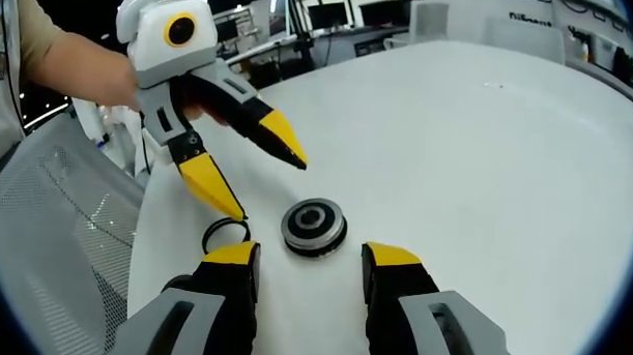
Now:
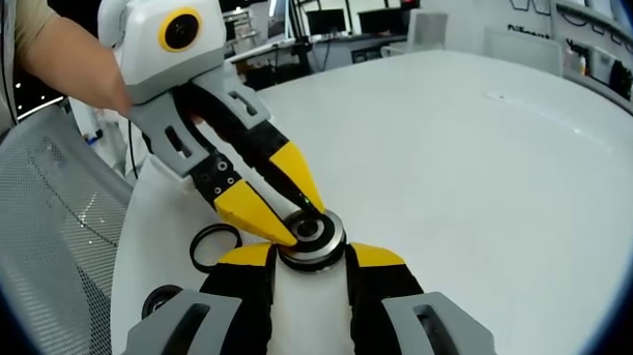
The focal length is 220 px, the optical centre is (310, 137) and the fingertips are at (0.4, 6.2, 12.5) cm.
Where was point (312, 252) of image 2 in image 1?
[314, 238]
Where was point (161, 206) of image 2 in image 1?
[174, 203]
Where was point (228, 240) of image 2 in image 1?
[237, 232]
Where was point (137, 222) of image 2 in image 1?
[150, 219]
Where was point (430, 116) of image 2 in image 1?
[432, 109]
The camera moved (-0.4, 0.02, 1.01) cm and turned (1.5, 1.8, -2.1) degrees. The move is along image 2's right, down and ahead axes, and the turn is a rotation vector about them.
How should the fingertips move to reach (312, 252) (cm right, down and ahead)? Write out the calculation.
Same point in image 1: (314, 238)
Lens distortion: small
Without the rotation = (314, 238) rotated by (-1.5, -1.8, 2.1) degrees = (303, 245)
Disparity in x = 303 - 312 = -9 px, too small to triangulate
Depth ≈ 10.7 cm
Right of the camera ≈ 0.1 cm
Down from the camera ≈ 6.2 cm
From the fingertips = (right, down, depth) - fingertips = (0.1, 6.2, 10.7) - (0.4, 6.2, 12.5) = (-0.3, 0.0, -1.8) cm
Would closing now pinch that exact spot? yes
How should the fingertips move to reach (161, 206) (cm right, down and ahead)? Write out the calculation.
Same point in image 1: (174, 203)
Lens distortion: too large to triangulate
Depth ≈ 18.3 cm
Right of the camera ≈ -15.6 cm
Down from the camera ≈ 7.2 cm
From the fingertips = (right, down, depth) - fingertips = (-15.6, 7.2, 18.3) - (0.4, 6.2, 12.5) = (-16.0, 1.0, 5.8) cm
Would closing now pinch that exact spot? no
